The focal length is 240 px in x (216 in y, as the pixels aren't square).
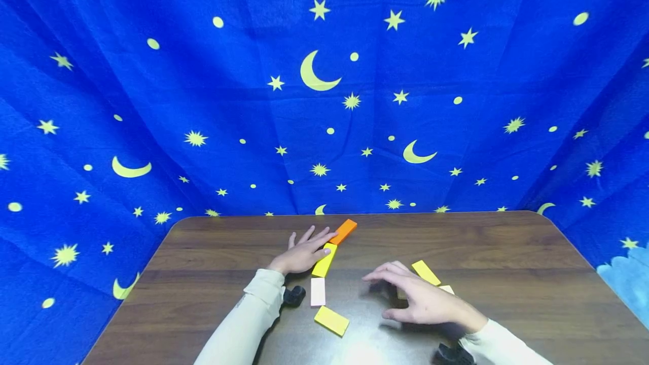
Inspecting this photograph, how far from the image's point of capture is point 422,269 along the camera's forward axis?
0.52 metres

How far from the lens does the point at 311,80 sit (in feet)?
1.36

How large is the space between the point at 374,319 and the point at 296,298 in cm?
15.6

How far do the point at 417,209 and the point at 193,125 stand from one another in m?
0.58

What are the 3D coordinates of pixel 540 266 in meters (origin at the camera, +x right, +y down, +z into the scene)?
(0.465, 0.202, 0.522)

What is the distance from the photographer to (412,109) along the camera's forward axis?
44.7 centimetres

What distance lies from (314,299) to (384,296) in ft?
0.47

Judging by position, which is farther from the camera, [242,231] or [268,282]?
[242,231]

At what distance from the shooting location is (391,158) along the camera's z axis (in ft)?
1.76

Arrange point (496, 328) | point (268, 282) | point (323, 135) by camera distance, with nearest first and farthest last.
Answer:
point (496, 328), point (268, 282), point (323, 135)

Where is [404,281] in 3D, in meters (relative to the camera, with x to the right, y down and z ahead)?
(0.130, 0.185, 0.402)

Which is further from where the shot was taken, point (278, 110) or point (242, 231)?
point (242, 231)

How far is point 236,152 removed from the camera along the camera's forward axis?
1.721ft

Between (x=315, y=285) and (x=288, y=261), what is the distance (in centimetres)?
8.4

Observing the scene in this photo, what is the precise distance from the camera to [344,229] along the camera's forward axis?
0.61m

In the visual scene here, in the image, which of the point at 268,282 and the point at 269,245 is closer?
the point at 268,282

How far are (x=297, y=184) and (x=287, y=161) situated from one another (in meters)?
0.08

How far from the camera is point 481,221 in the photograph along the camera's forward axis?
61.8 centimetres

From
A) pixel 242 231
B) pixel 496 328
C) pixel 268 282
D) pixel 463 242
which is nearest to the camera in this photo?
pixel 496 328

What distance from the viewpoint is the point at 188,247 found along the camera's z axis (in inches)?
24.04

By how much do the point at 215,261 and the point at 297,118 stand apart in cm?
42.2

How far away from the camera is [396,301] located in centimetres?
48.7

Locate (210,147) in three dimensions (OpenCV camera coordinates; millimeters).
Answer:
(-246, -83, 507)
